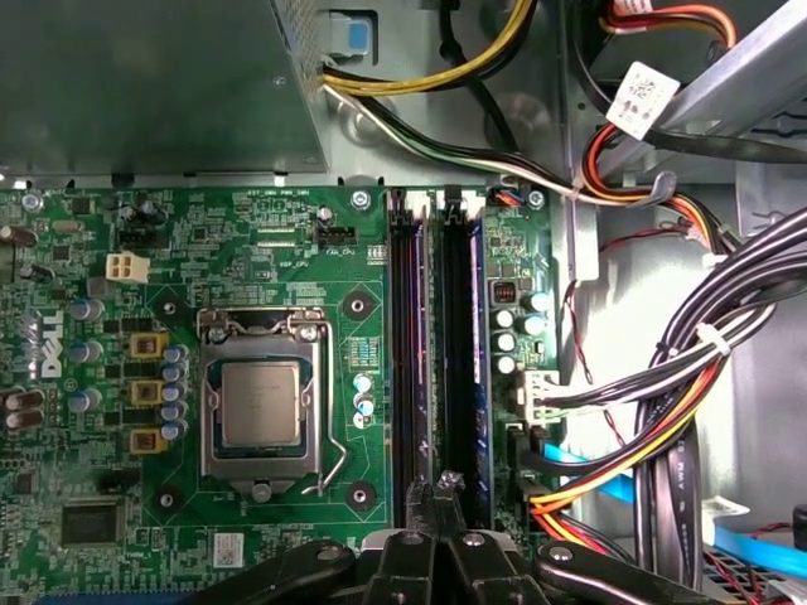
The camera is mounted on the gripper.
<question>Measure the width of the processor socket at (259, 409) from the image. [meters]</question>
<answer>0.030</answer>
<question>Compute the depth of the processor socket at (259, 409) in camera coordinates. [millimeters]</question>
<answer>192</answer>
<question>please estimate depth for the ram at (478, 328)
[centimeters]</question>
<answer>18.4</answer>
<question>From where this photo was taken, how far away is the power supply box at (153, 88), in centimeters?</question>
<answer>14.3</answer>
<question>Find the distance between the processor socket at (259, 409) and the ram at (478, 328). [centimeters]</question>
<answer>8.9</answer>
